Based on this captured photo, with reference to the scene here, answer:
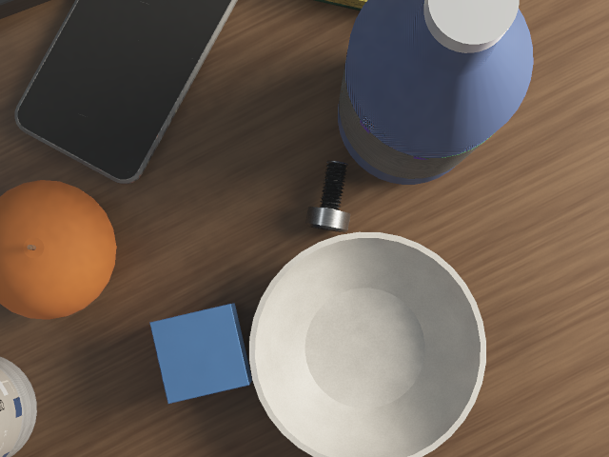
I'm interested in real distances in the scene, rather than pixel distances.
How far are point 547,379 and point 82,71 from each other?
29.8 cm

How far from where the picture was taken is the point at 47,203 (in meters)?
0.71

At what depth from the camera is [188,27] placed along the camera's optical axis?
0.76 metres

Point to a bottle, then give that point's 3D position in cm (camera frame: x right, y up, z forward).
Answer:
(430, 83), at (4.8, 5.5, 53.7)

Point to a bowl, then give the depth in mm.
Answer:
[367,348], 758 mm

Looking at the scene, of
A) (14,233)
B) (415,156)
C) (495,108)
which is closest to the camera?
(495,108)

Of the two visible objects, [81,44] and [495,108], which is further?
[81,44]

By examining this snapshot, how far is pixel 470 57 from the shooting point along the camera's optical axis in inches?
19.53

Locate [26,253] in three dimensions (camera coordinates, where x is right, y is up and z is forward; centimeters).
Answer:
(-13.7, -1.2, 69.9)

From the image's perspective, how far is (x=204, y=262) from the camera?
0.76 metres

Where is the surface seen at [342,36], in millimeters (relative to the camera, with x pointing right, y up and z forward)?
(20, 104, 770)

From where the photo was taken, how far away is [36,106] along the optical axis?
760 mm

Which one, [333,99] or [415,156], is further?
[333,99]

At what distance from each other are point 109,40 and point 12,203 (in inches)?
4.35

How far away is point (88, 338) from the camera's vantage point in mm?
763

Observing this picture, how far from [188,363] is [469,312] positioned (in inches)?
5.73

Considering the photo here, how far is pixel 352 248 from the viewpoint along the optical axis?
738 millimetres

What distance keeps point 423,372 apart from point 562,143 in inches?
5.69

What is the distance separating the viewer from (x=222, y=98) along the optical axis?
76.9 cm
